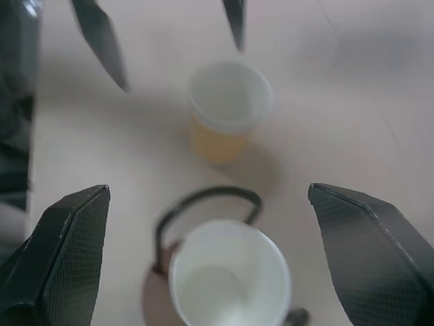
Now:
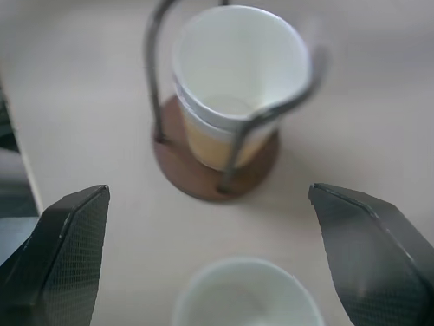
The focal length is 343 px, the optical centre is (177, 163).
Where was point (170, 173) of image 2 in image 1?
[150, 307]
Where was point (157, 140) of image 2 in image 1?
[148, 269]
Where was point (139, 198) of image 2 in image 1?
[114, 323]
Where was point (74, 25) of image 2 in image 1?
[109, 129]
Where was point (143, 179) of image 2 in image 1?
[124, 304]
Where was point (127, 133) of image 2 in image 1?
[123, 252]
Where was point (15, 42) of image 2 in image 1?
[52, 131]
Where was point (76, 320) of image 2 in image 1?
on the gripper
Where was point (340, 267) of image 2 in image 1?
on the gripper
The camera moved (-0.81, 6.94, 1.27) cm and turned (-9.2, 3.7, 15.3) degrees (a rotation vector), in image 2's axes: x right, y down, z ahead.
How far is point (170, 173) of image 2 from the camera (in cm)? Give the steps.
In image 1: (150, 307)
Lens distortion: small
With the camera's turn undone = (150, 307) rotated by (9.2, -3.7, -15.3) degrees = (160, 252)
Shift in y = 252 - 173 = 79 px
Pixels from centre = 252 - 163 = 89 px
Depth = (focal length × move down - pixels from centre × move ahead) / shift = (343 × 6.94 - 89 × 1.27) / 79 = (2380.42 - 113.03) / 79 = 2267.39 / 79 = 28.7 cm
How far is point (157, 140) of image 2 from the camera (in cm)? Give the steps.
In image 1: (148, 269)
Lens distortion: small
With the camera's turn undone = (148, 269) rotated by (9.2, -3.7, -15.3) degrees = (148, 219)
Shift in y = 219 - 140 = 79 px
Pixels from centre = 219 - 163 = 56 px
Depth = (focal length × move down - pixels from centre × move ahead) / shift = (343 × 6.94 - 56 × 1.27) / 79 = (2380.42 - 71.12) / 79 = 2309.3 / 79 = 29.2 cm
